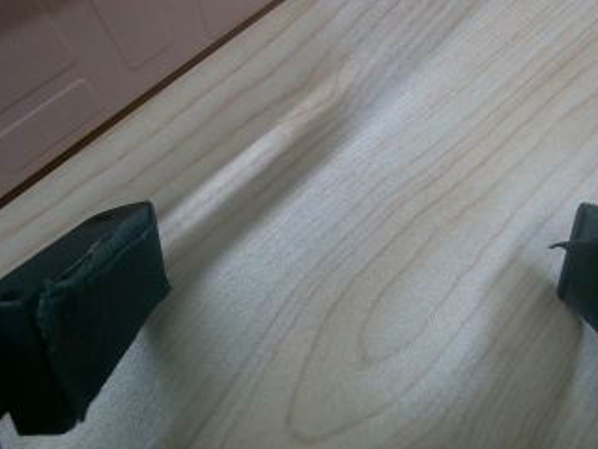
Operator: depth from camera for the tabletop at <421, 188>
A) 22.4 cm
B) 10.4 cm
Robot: B
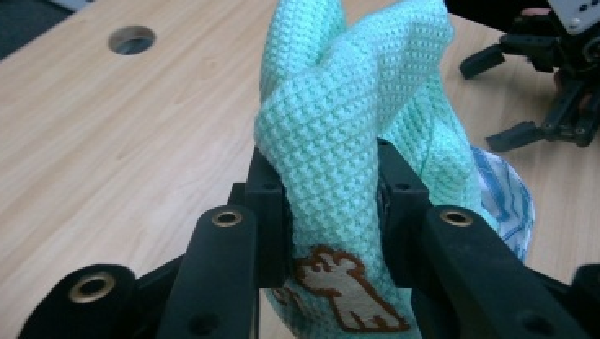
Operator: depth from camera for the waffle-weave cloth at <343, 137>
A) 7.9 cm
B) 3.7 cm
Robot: A
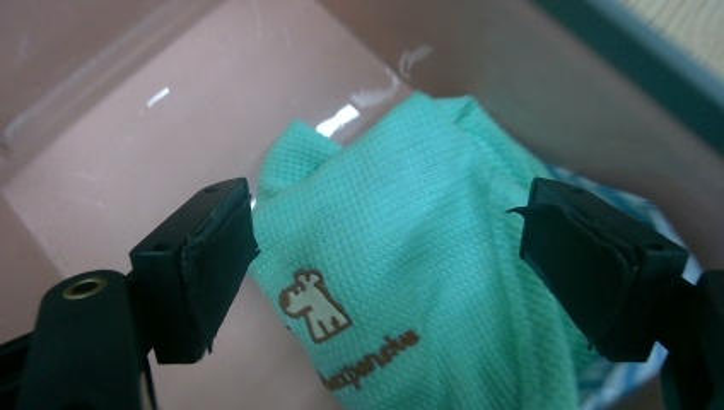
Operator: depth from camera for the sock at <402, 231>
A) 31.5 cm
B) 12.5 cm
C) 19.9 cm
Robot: B
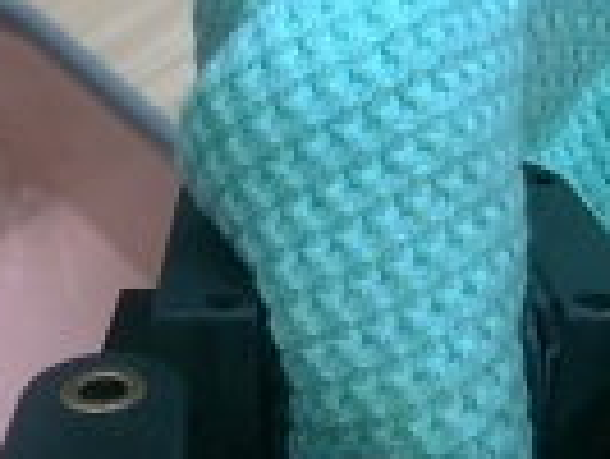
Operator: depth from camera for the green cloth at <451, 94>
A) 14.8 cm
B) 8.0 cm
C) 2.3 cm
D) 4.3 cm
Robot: B
